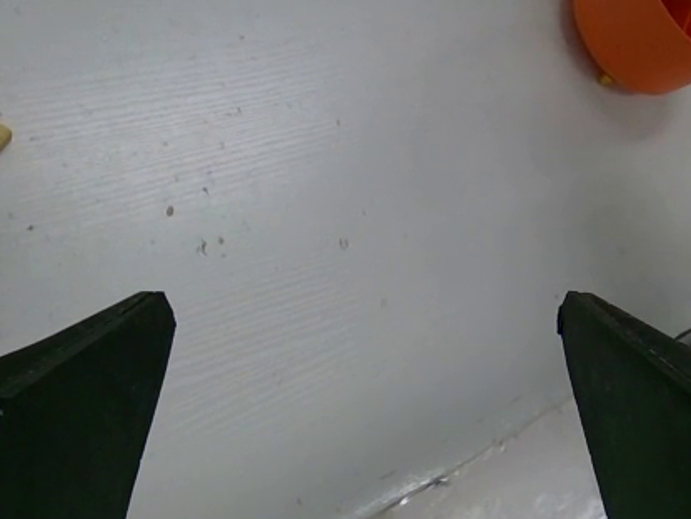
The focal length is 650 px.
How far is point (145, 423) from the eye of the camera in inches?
5.50

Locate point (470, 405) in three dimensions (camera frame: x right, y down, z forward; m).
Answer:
(0.083, 0.096, 0.432)

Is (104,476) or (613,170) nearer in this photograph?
(104,476)

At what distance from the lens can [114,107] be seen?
0.37 meters

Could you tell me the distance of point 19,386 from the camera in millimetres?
94

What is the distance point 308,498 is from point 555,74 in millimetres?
387

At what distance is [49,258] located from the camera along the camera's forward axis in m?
0.34

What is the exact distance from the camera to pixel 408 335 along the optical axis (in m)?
0.42

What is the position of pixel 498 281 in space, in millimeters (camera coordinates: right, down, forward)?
(111, 16, 463)

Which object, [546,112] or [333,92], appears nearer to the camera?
[333,92]

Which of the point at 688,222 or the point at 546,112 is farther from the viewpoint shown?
the point at 688,222

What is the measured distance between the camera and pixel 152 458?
1.127 ft

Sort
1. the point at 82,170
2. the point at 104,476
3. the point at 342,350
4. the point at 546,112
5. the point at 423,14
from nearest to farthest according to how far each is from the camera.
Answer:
the point at 104,476 → the point at 82,170 → the point at 342,350 → the point at 423,14 → the point at 546,112

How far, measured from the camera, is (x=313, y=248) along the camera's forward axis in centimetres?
40.6

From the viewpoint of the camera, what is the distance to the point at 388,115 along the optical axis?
1.480 feet

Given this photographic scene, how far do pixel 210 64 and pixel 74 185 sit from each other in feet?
0.37

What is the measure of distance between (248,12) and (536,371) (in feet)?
1.03

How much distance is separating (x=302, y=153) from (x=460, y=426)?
204 millimetres

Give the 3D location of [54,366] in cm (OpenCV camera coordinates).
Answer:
(-4.4, 1.6, 10.3)

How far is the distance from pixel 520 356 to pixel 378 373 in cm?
11.5

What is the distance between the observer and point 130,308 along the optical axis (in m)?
0.13

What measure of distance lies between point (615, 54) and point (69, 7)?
40.6cm

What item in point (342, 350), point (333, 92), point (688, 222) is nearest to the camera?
point (342, 350)
